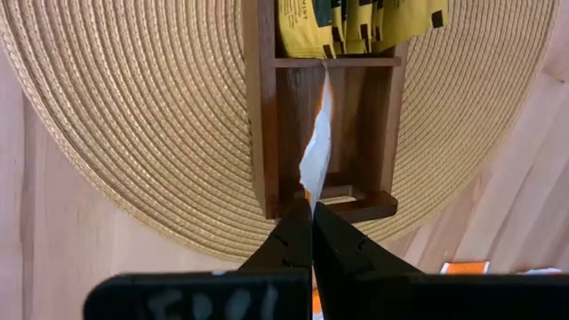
Is it the case that point (337, 242) lies farther from the camera than point (68, 268)? Write 1 for yes and 0 for no.
Answer:
0
Is it the case that point (497, 176) lies farther from the camera than point (139, 232)? Write 1 for yes and 0 for no.
Answer:
1
Estimate how far from the lens point (93, 228) is.
Answer:
18.5cm
